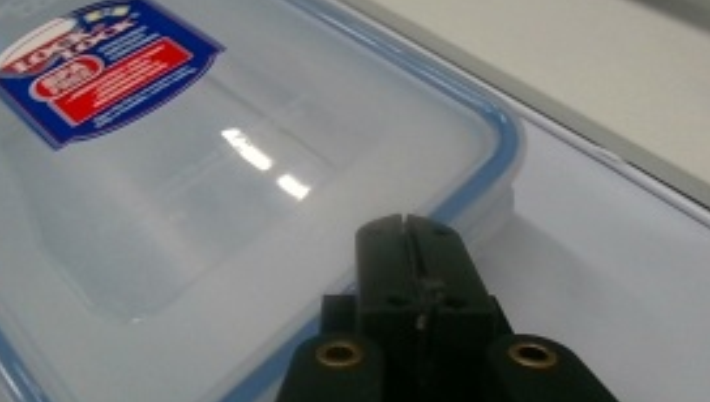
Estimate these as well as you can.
camera to the spot at pixel column 492, row 189 distance pls
Reply in plain English.
Answer:
The estimated depth of the spot at pixel column 492, row 189 from the camera is 0.182 meters.
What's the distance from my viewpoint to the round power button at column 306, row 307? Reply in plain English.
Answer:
I can't tell, because I don't see any round power button.
Calculate the distance from the spot at pixel column 426, row 66 to the spot at pixel column 557, row 228. Reply in plain English.
Answer:
From the spot at pixel column 426, row 66 to the spot at pixel column 557, row 228 it is 0.077 meters.
